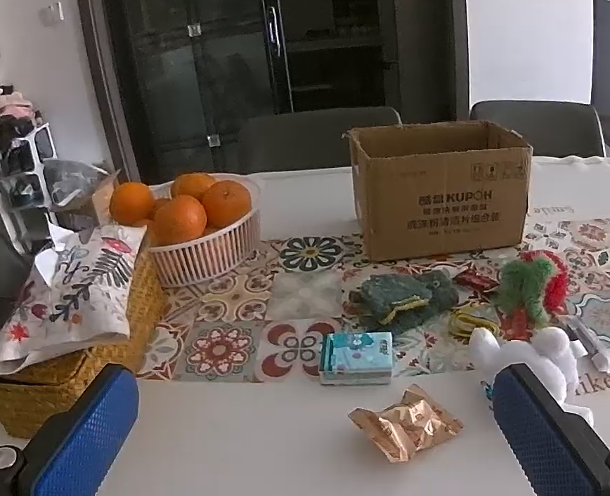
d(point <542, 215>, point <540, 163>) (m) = 0.26
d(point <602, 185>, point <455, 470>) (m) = 0.71
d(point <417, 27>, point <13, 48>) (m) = 1.88
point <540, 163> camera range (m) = 0.84
